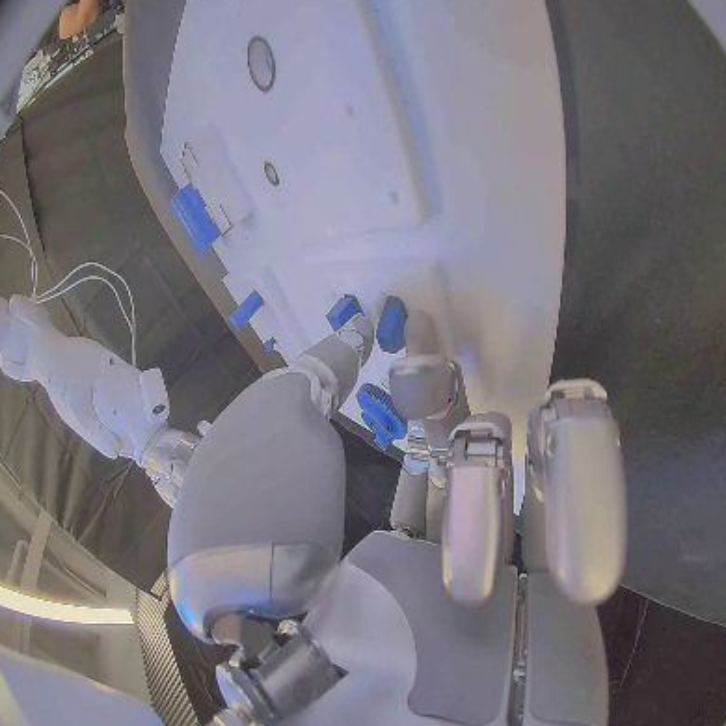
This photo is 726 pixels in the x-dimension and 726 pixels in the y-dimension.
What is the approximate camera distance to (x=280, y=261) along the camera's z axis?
19.7 cm

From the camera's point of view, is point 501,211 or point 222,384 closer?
point 501,211

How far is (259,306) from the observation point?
0.26 metres

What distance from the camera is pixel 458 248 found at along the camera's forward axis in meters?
0.10

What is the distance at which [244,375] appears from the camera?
1.14 m

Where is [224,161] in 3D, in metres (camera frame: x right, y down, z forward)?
(-0.101, -0.117, 0.148)

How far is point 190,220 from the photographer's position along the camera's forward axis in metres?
0.23

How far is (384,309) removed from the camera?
12.8 cm

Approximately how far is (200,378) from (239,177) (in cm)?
107.9

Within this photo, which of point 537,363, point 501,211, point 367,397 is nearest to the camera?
point 501,211

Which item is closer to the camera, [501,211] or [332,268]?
[501,211]

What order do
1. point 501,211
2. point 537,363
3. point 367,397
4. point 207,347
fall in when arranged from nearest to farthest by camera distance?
point 501,211, point 537,363, point 367,397, point 207,347

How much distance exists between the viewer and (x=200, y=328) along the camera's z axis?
1.02 meters

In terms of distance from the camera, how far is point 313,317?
214 millimetres

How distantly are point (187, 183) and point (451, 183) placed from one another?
294mm

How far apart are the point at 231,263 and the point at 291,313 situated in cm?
12.8

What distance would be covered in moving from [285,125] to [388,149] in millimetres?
60

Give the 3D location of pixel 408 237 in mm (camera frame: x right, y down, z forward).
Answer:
(20, -45, 108)

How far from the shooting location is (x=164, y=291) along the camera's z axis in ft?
3.01

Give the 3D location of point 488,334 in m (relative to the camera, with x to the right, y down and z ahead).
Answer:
(0.059, -0.012, 0.109)

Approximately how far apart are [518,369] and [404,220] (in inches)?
3.02

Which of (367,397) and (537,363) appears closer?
(537,363)

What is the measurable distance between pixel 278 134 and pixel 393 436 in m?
0.21
